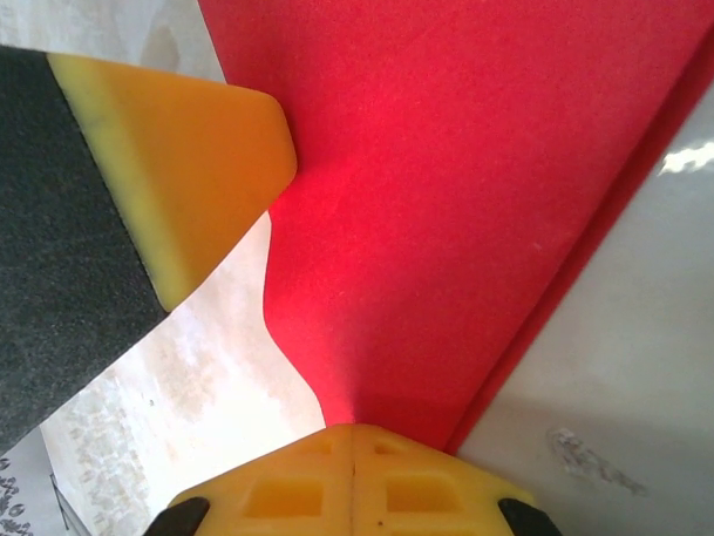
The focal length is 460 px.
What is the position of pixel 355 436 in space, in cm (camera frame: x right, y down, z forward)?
(0.0, 3.0, 8.3)

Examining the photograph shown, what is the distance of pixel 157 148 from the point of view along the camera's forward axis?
1.96 inches

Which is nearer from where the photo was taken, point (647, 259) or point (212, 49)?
point (647, 259)

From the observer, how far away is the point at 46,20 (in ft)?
0.591

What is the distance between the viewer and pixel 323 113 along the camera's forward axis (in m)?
0.081

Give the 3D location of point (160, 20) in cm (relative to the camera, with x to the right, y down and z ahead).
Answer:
(-5.0, -6.3, 11.7)

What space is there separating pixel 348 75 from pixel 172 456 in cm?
17.5

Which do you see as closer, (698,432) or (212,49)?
(698,432)

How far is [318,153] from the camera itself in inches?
3.31

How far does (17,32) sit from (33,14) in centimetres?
3.4

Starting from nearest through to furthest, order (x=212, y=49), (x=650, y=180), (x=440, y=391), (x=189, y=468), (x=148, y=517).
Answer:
(x=650, y=180)
(x=440, y=391)
(x=212, y=49)
(x=189, y=468)
(x=148, y=517)

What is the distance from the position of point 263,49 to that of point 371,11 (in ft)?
0.092

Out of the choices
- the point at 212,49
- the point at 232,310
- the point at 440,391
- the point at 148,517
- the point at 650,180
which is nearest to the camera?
the point at 650,180

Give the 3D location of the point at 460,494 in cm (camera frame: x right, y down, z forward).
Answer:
(1.5, 3.2, 6.5)

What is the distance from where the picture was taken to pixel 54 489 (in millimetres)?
499

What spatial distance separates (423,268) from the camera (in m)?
0.072

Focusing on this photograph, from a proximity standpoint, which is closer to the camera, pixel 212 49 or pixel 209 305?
pixel 212 49

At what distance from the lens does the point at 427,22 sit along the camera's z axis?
0.211 feet

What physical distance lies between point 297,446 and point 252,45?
77 millimetres

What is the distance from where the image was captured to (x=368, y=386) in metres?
0.087

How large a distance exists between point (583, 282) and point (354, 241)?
0.038 metres

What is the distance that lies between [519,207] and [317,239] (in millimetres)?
41

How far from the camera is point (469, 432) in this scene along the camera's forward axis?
0.075m
